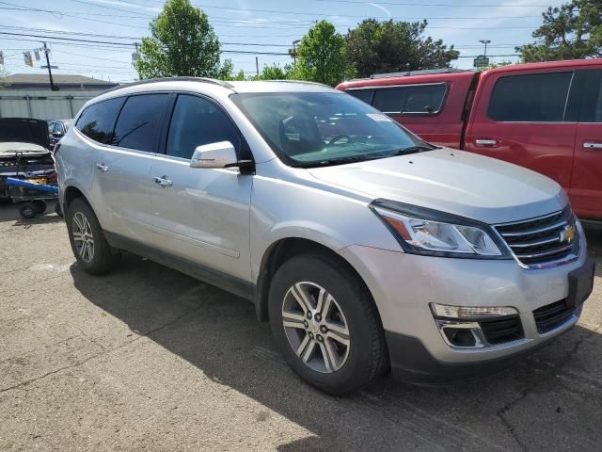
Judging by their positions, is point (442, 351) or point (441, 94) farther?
point (441, 94)

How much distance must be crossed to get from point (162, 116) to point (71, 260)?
2.72m

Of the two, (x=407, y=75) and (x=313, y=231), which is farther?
(x=407, y=75)

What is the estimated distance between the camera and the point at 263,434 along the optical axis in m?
2.55

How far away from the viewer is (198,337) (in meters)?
3.67

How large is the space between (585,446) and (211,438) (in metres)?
1.81

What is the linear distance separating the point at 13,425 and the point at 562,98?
5.58 meters

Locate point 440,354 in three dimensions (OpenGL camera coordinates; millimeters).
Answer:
(661, -608, -2357)

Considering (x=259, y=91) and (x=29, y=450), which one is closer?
(x=29, y=450)

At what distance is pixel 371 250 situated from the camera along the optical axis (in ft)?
7.93

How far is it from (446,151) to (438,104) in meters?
2.93

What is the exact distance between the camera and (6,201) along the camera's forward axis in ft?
33.1

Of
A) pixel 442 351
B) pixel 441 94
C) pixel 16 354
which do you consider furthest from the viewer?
pixel 441 94

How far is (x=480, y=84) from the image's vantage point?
19.5 ft

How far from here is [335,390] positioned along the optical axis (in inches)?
109

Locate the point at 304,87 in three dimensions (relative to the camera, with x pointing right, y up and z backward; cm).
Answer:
(3, 112, -401)

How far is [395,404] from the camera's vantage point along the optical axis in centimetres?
275

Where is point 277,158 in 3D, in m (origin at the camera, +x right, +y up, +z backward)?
(-0.15, 0.41, -3.02)

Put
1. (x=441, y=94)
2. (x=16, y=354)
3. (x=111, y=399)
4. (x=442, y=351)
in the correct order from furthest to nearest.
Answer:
(x=441, y=94), (x=16, y=354), (x=111, y=399), (x=442, y=351)

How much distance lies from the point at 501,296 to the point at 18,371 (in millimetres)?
3022

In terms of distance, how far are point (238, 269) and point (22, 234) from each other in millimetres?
5591

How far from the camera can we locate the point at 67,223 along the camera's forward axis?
5.19m

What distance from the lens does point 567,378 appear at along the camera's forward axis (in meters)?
2.93
